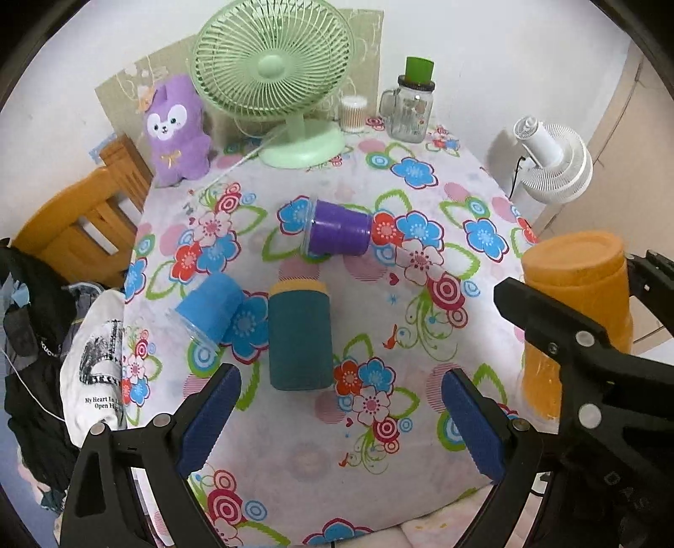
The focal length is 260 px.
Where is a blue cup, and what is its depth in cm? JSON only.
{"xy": [207, 311], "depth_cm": 25.3}
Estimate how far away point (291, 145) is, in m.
0.43
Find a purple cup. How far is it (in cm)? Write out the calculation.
Pixel: (335, 229)
Opposite edges: (305, 226), (370, 236)
Apparent span = sqrt((370 - 305)**2 + (236 - 226)**2) = 66 px
Actual span ~ 7.8 cm
Depth = focal length * actual span / apparent span = 260 * 7.8 / 66 = 30.7 cm
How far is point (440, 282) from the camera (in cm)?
32.8
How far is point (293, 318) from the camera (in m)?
0.25
